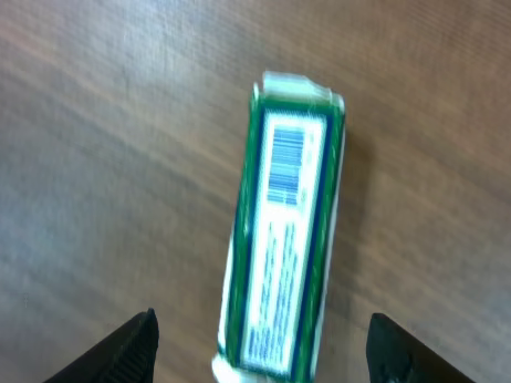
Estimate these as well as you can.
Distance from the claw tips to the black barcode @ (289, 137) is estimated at 0.05 meters.
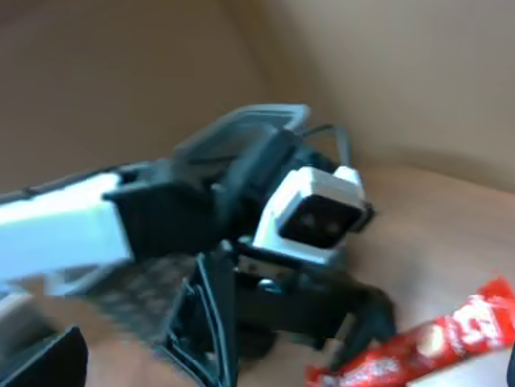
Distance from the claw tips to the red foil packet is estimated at 0.13 meters.
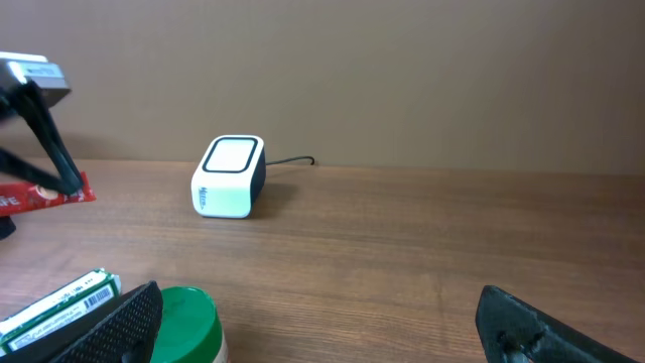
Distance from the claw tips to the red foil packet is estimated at 0.31 meters.
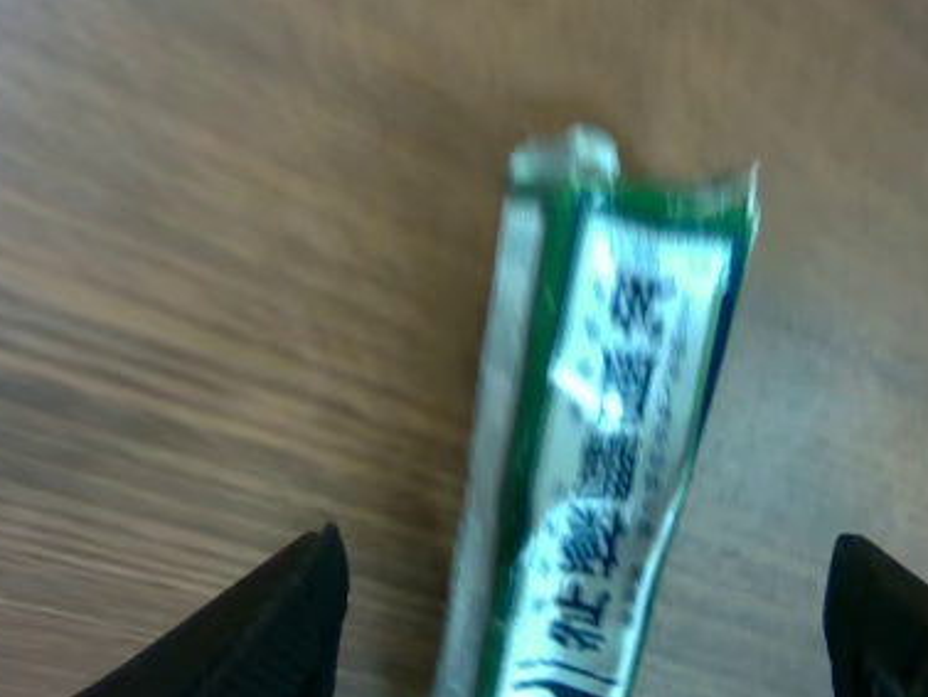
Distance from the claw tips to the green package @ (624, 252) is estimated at 0.04 meters.
